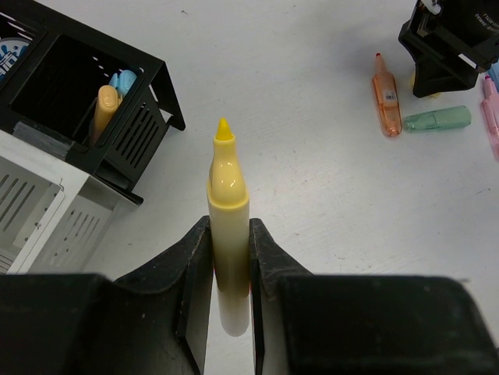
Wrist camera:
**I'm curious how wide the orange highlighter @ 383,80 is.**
25 millimetres

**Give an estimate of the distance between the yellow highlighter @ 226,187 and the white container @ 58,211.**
171 millimetres

